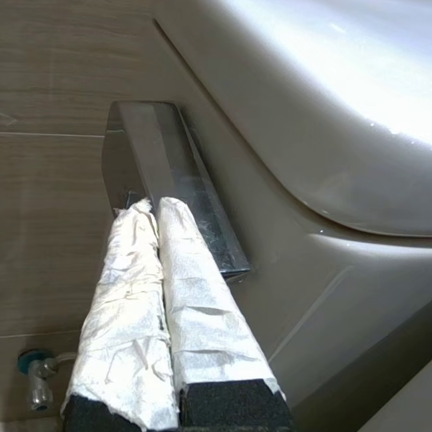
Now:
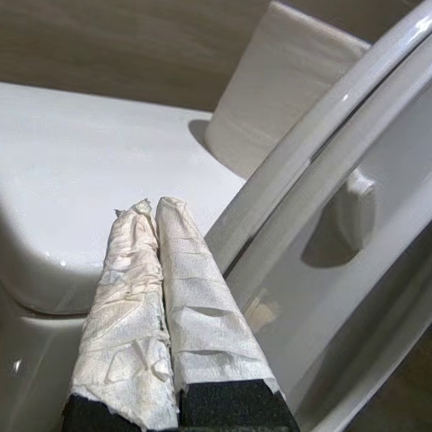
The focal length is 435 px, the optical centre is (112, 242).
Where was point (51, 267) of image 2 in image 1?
[386, 146]
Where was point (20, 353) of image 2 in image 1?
[293, 292]
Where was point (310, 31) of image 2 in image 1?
out of view
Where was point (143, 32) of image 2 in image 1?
out of view
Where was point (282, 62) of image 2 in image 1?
out of view
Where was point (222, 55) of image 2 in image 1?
out of view
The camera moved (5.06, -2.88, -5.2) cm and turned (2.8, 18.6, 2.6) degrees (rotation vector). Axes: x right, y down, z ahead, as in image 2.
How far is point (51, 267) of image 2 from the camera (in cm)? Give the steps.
Match in image 1: (386, 146)
Lens distortion: small
Without the rotation = (386, 146) rotated by (-2.8, -18.6, -2.6) degrees = (212, 171)
Disparity in x = 212 - 51 = 161 px
Pixels from centre = 212 - 112 = 100 px
Depth = (focal length · move right - pixels from centre · move ahead) / disparity = (435 · 5.06 - 100 · (-5.2)) / 161 = (2201.1 - (-520)) / 161 = 2721.1 / 161 = 16.9 cm
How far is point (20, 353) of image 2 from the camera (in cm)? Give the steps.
Match in image 1: (293, 292)
Lens distortion: small
Without the rotation = (293, 292) rotated by (-2.8, -18.6, -2.6) degrees = (145, 305)
Disparity in x = 145 - 20 = 125 px
Pixels from centre = 145 - 112 = 33 px
Depth = (focal length · move right - pixels from centre · move ahead) / disparity = (435 · 5.06 - 33 · (-5.2)) / 125 = (2201.1 - (-171.6)) / 125 = 2372.7 / 125 = 19.0 cm
